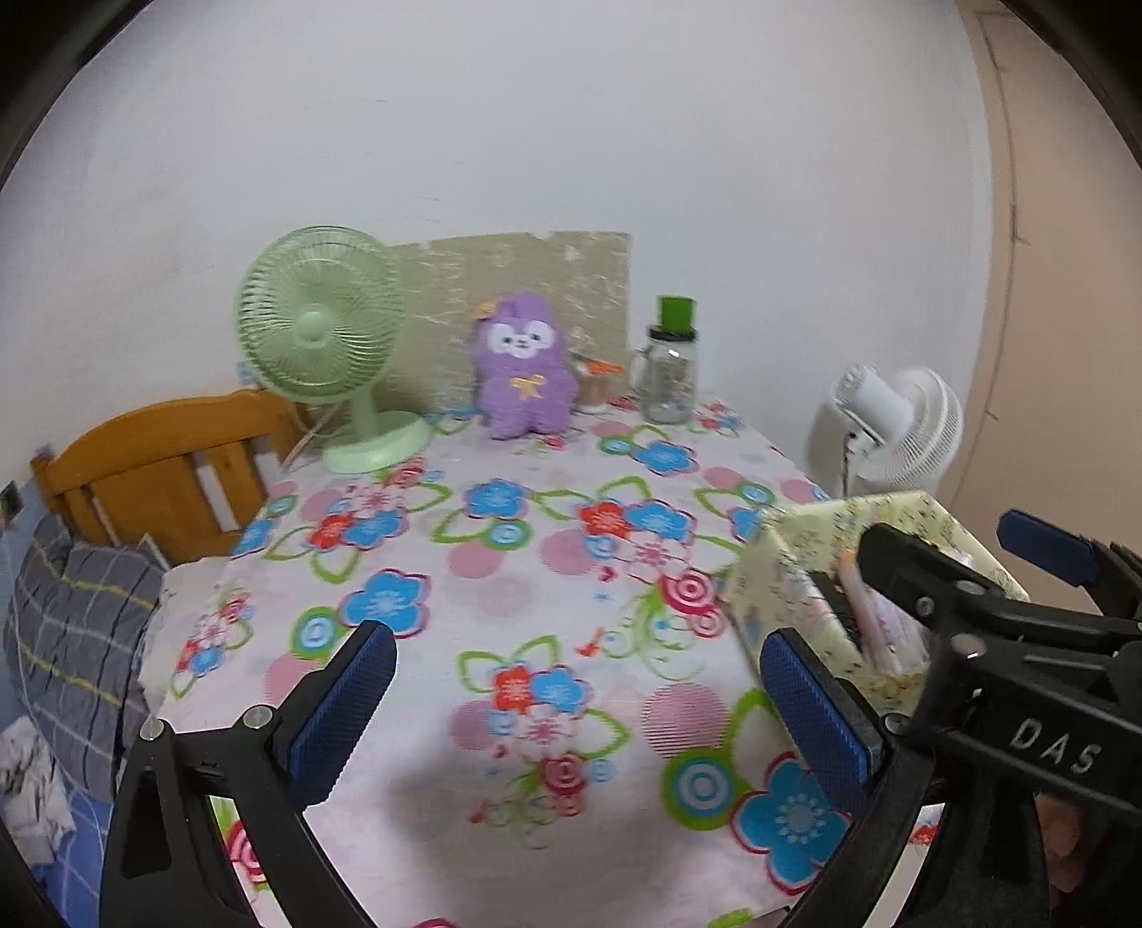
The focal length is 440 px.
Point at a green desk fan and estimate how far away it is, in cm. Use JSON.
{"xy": [319, 308], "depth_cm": 37.7}
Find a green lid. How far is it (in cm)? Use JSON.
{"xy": [676, 310], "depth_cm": 55.5}
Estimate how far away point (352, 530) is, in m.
0.430
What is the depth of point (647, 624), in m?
0.327
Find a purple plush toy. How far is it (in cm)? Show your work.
Pixel: (529, 391)
Endpoints: (476, 369), (562, 359)
Size in the image = √((562 - 476)² + (369 - 359)²) = 87 px
Physical size ≈ 12.4 cm
Depth = focal length · physical size / size in the image = 440 · 12.4 / 87 = 62.7 cm
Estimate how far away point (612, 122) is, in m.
0.492
